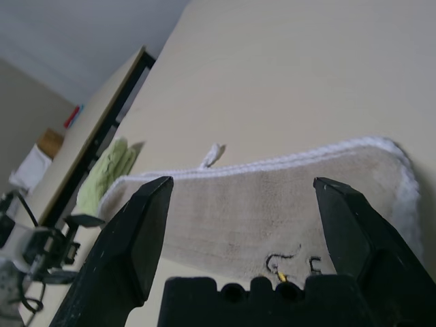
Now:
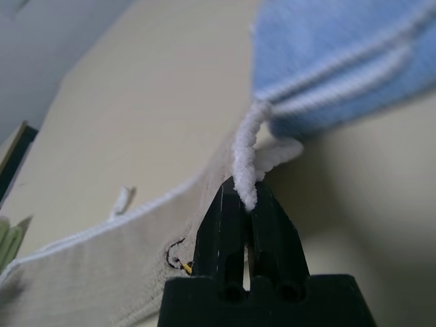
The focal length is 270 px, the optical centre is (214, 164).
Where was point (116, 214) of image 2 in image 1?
[205, 165]
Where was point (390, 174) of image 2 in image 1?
out of view
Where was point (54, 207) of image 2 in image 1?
[159, 140]
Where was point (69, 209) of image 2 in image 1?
[169, 146]
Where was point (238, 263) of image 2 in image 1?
on the gripper
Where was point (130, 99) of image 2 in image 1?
[238, 52]
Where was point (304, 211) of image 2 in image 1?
hidden
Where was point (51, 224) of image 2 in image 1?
[155, 155]
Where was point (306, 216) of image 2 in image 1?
hidden
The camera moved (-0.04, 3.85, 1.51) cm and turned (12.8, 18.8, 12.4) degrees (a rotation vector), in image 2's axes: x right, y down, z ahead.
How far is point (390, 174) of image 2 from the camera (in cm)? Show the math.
Same point in image 1: out of view, so can't triangulate
Depth ≈ 15.3 cm
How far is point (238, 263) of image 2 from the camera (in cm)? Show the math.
Same point in image 1: it moves with the camera, so can't triangulate
Depth ≈ 8.2 cm
